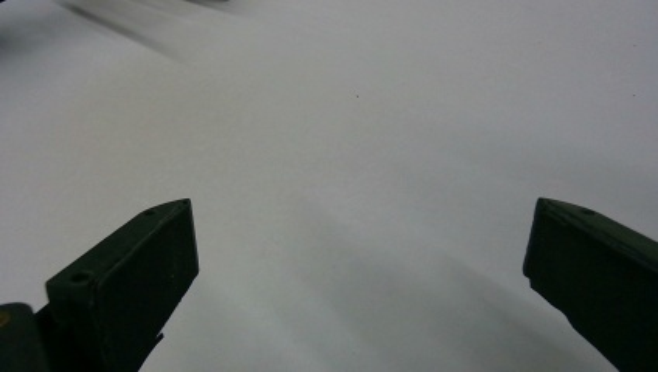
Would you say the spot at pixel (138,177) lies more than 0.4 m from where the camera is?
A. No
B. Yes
A
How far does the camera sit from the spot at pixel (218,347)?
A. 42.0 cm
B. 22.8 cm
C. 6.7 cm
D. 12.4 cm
D
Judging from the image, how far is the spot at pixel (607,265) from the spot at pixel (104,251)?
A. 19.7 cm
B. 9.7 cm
B
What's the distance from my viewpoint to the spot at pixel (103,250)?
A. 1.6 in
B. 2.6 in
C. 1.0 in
B
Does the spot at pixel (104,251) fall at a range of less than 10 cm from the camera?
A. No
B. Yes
B
